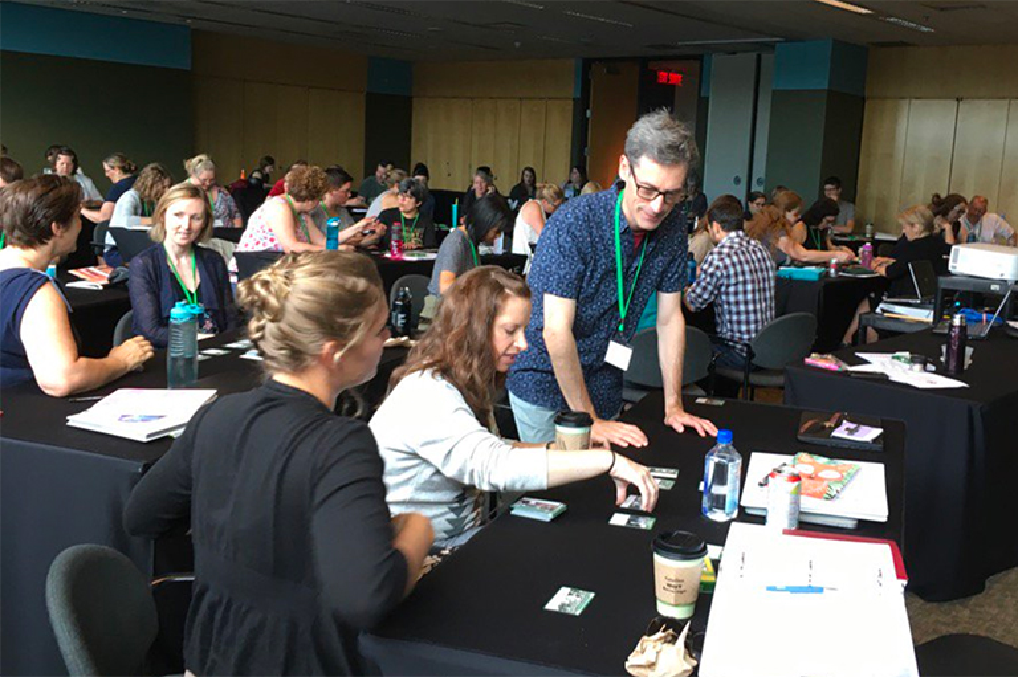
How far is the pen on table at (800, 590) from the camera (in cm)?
153.5
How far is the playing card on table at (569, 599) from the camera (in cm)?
153.2
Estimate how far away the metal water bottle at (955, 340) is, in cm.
375.4
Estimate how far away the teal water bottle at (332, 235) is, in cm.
649.6
